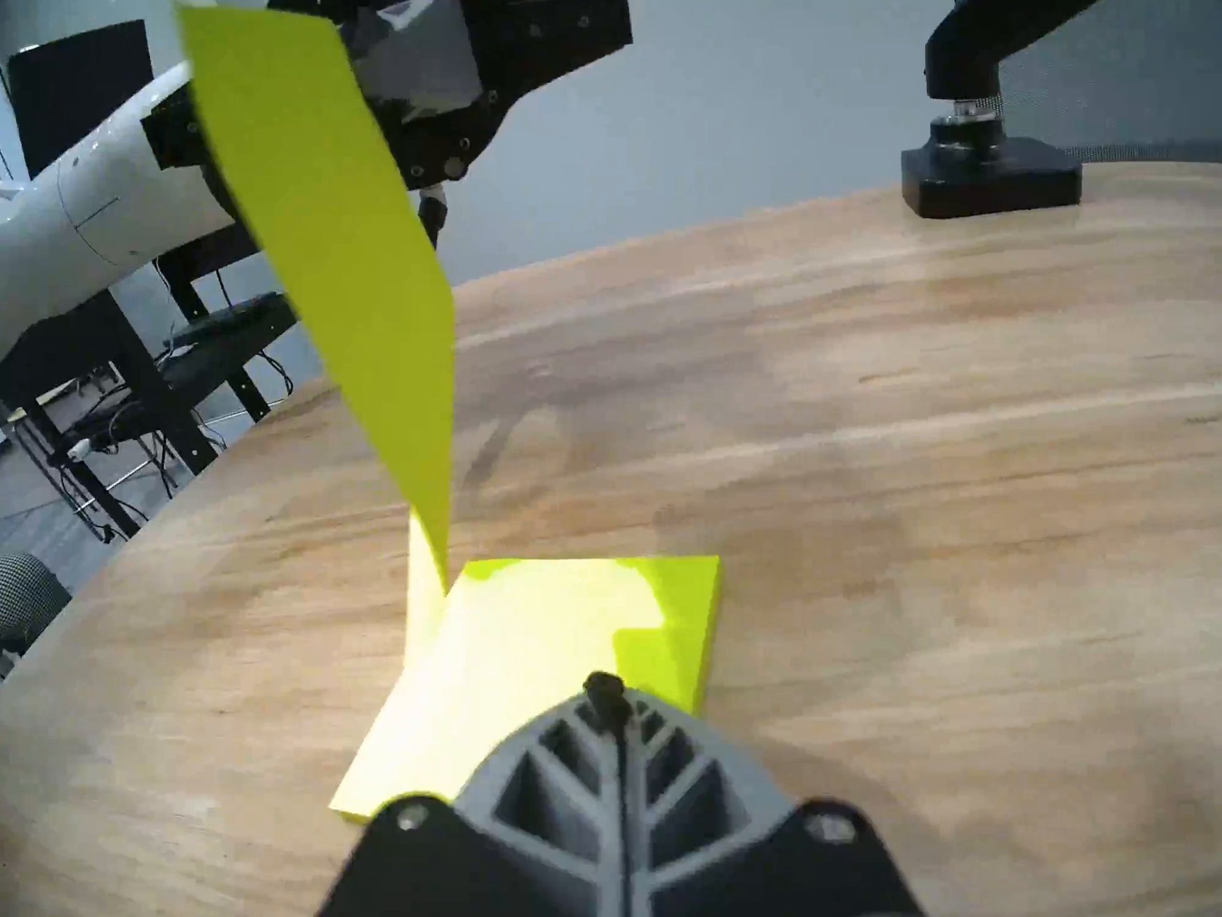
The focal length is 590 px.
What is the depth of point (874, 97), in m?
1.26
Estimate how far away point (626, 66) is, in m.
1.31
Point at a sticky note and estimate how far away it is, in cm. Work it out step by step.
Pixel: (525, 631)
Edges: (381, 708), (718, 588)
Apparent span = √((718 − 381)² + (708 − 588)²) = 358 px
Physical span ≈ 8.7 cm
Depth = focal length × physical span ÷ apparent span = 590 × 8.7 ÷ 358 = 14.3 cm
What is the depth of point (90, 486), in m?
1.32
